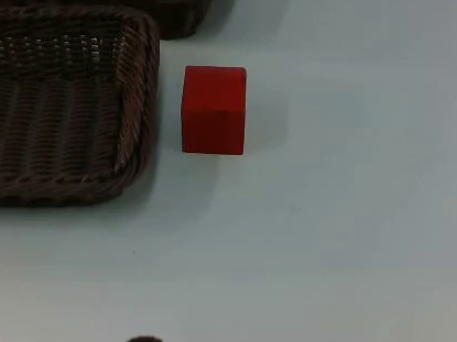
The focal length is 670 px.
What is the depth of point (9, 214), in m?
0.489
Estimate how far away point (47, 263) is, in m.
0.461
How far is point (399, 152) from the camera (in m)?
0.521
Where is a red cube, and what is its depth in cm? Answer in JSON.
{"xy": [214, 110], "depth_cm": 48.8}
